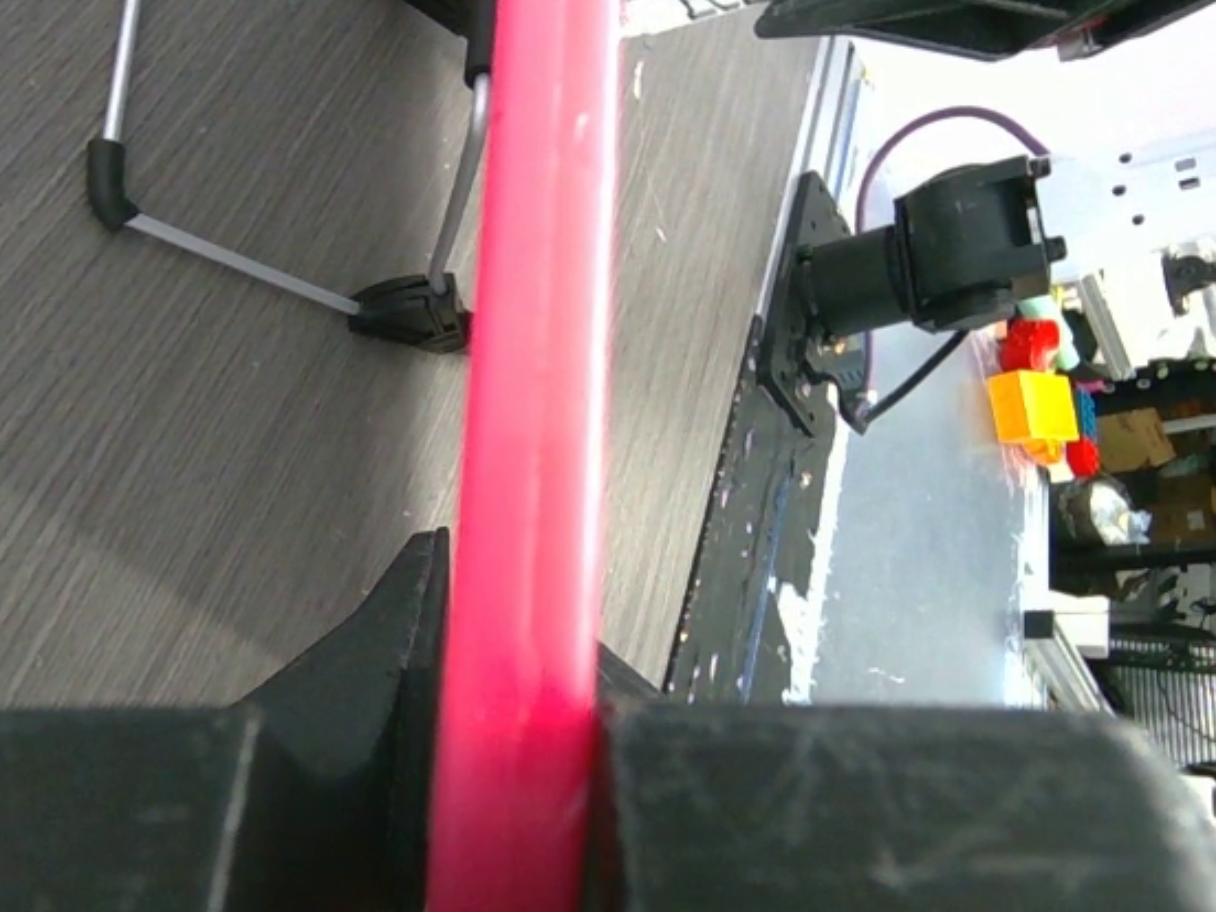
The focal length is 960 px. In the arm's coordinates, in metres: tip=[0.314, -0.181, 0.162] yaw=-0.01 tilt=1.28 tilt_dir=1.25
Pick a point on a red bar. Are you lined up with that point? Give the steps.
Red bar: at (545, 128)
Where the gripper would land if it went straight down: (69, 623)
Error right in the image: about -0.055 m, ignoring height (the point only appears right of the landing spot because of the viewpoint)
Error up in the image: about 0.018 m
Image right, in the arm's axes = (cos(yaw), sin(yaw)) = (cos(-0.01), sin(-0.01)) = (1.000, -0.010)
Image up, in the arm's axes = (-sin(yaw), cos(yaw)) = (0.010, 1.000)
Move = error right * image right + error up * image up = -0.055 * (1.000, -0.010) + 0.018 * (0.010, 1.000) = (-0.055, 0.019) m
New position = tip + move = (0.314, -0.181) + (-0.055, 0.019) = (0.259, -0.162) m
Length of the move = sqrt((-0.055)^2 + 0.019^2) = 0.058 m
Lined up (within 0.02 m)? 0.058 >= 0.02, so no
